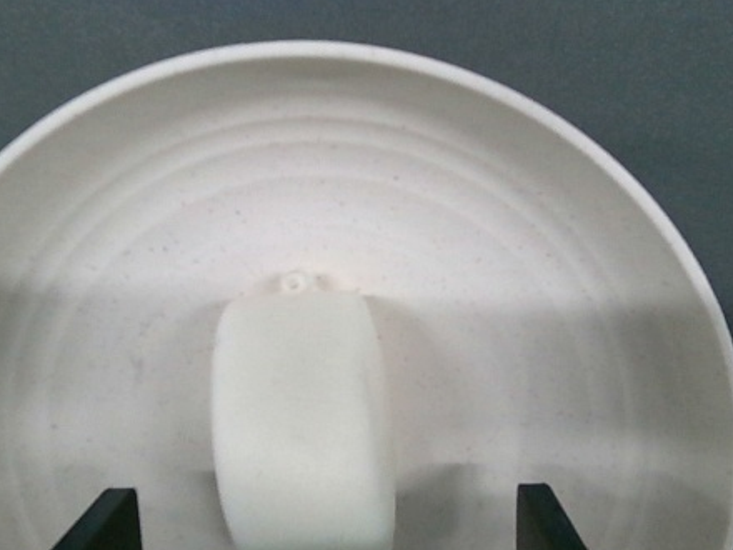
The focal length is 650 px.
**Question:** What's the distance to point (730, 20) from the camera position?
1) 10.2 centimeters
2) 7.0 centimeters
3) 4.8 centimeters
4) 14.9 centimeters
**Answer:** 4

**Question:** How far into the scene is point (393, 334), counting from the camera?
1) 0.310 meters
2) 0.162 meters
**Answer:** 2

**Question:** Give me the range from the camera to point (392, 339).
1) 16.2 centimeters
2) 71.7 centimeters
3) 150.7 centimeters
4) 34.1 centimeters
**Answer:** 1

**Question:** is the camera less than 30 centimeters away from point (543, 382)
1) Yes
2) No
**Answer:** 1

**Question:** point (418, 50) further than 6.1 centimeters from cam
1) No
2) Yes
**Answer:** 2

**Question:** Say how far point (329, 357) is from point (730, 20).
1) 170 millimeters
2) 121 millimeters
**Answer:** 2

